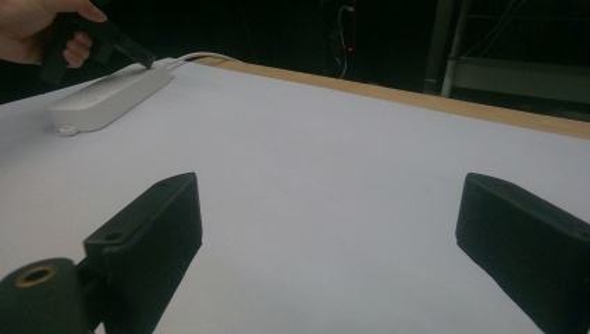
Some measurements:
Input: Of the strip at [110, 98] and pixel [149, 159], which has the smaller depth? Answer in JSON.
Output: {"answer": "pixel [149, 159]"}
Input: Please estimate how far pixel [149, 159] lies from the strip at [110, 98]. Report lengths in centimetres. Round it. Answer in JSON.
Output: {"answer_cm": 15}
Input: Can you tell if pixel [298, 131] is closer to the camera than pixel [191, 248]? Answer in JSON.
Output: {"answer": false}
Input: Could you tell me how far apart pixel [148, 61] and pixel [397, 224] really are? Report lengths in centimetres. Round it. Answer in JSON.
Output: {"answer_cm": 45}
Input: distance camera pixel [194, 95]
Report lengths in centimetres. Round it. Answer in JSON.
Output: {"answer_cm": 48}
